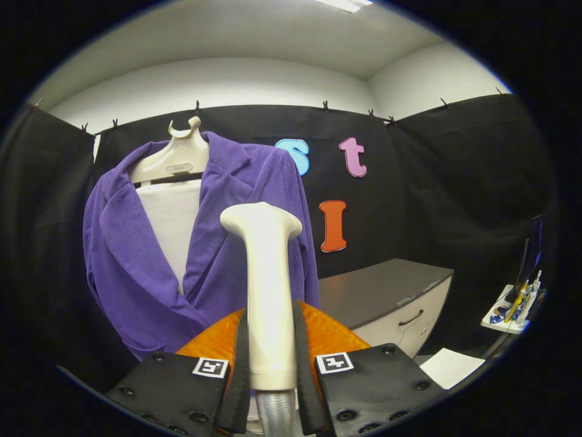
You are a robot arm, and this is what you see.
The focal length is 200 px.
<question>Measure how far pixel <401, 159> and pixel <394, 165> are from each other.
(A) 202 millimetres (B) 102 millimetres</question>
<answer>(B) 102 millimetres</answer>
<question>From where the camera stands, is pixel <394, 165> or pixel <363, 88> closer?
(A) pixel <363, 88> (B) pixel <394, 165></question>
<answer>(B) pixel <394, 165></answer>
<question>What's the distance to pixel <330, 351> from the camera position?
(A) 71 millimetres (B) 49 millimetres</question>
<answer>(A) 71 millimetres</answer>
<question>Estimate how far from the lens pixel <401, 159> is.
(A) 2646 millimetres (B) 607 millimetres (C) 1267 millimetres</question>
<answer>(C) 1267 millimetres</answer>
<question>the depth at pixel <167, 287>?
(A) 1016 millimetres (B) 485 millimetres (C) 232 millimetres (D) 2127 millimetres</question>
<answer>(C) 232 millimetres</answer>
<question>Any idea how far pixel <167, 287> is from pixel <363, 88>?
(A) 2402 millimetres (B) 4466 millimetres (C) 1292 millimetres (D) 695 millimetres</question>
<answer>(A) 2402 millimetres</answer>
<question>Pixel <345, 265> — depth?
(A) 626 millimetres (B) 1104 millimetres (C) 1949 millimetres (D) 3439 millimetres</question>
<answer>(B) 1104 millimetres</answer>
